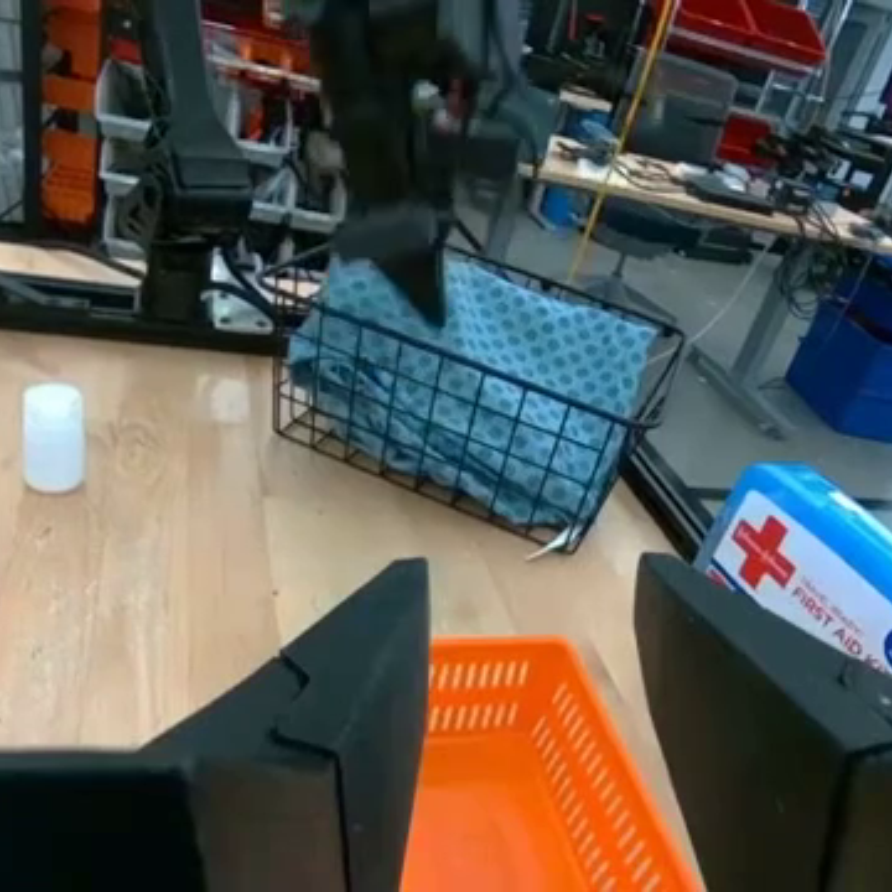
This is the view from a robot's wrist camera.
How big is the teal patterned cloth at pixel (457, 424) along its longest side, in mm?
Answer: 233 millimeters
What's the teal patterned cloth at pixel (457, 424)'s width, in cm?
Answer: 15.9 centimeters
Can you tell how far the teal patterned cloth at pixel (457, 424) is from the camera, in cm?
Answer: 54.6 centimeters
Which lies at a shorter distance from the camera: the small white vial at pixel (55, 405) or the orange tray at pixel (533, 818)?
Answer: the orange tray
